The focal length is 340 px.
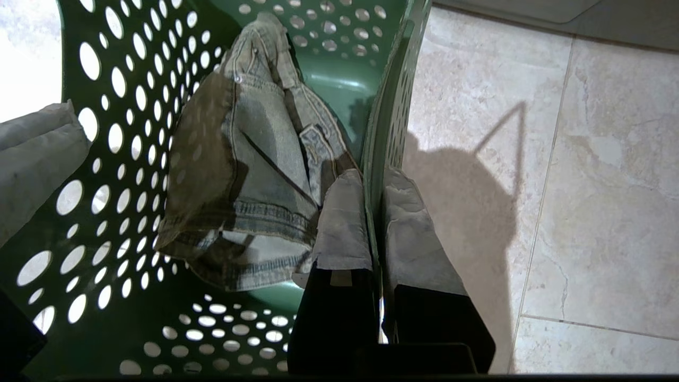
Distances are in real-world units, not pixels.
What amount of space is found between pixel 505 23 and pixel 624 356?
492 mm

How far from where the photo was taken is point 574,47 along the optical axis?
45.5 cm

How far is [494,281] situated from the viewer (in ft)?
1.534

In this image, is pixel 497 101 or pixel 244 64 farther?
pixel 497 101

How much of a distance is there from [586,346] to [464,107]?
0.377 m

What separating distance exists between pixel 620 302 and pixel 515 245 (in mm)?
174

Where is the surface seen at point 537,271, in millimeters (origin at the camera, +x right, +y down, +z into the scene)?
(271, 111, 468)

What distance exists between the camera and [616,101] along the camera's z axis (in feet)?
1.503

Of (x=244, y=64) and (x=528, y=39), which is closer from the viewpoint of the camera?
(x=244, y=64)

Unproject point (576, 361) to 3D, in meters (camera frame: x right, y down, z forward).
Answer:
(0.331, 0.239, 0.475)

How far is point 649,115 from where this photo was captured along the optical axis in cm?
45.9

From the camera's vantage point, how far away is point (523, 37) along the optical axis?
0.455m

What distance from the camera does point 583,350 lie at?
0.474 metres

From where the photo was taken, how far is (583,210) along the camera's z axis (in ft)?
1.523

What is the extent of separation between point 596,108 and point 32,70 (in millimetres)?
749

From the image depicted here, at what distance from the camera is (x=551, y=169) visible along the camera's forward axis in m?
0.461
